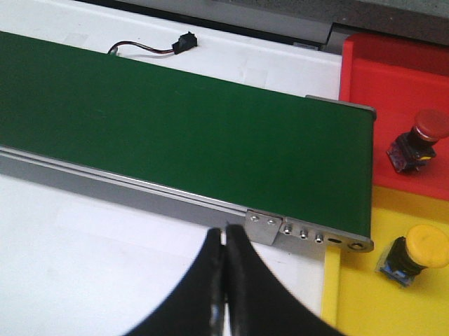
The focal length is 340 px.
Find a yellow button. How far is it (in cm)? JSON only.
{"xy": [426, 241], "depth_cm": 29.6}
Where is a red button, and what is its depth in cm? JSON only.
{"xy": [431, 122], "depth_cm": 36.2}
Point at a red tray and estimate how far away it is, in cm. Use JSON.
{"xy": [396, 76], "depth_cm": 51.2}
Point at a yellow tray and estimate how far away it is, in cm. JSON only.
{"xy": [365, 304], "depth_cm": 33.6}
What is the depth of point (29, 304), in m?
0.33
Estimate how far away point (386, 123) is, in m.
0.46
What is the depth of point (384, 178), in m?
0.38
